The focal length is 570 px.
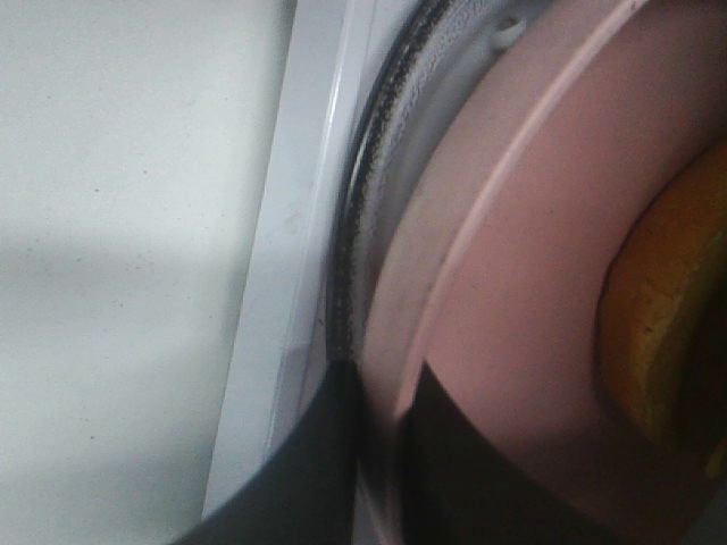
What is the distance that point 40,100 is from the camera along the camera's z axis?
0.142 meters

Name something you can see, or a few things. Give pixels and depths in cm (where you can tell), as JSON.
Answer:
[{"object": "bun", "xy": [665, 329], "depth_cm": 15.0}, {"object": "glass turntable", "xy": [375, 193]}, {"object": "pink plate", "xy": [523, 261], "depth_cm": 14.2}]

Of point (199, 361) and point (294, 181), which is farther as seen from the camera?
point (199, 361)

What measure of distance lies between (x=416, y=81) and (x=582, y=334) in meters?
0.086

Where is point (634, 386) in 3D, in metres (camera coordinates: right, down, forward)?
(0.075, 0.037, 0.160)

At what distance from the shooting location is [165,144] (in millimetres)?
162

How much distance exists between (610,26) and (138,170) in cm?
12.4

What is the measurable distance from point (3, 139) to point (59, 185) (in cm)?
1.6

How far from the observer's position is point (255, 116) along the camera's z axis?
17.7cm

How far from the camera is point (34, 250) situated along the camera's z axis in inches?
5.77

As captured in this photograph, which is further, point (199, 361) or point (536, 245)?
point (199, 361)

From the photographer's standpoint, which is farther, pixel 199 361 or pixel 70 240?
pixel 199 361

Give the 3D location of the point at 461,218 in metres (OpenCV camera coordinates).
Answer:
(0.015, -0.005, 0.087)

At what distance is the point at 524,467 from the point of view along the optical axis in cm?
15.7

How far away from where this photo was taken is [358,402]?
0.338 feet

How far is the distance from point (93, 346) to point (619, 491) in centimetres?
15.8

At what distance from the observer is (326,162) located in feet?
0.480

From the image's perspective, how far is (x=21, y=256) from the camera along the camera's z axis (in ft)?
0.475
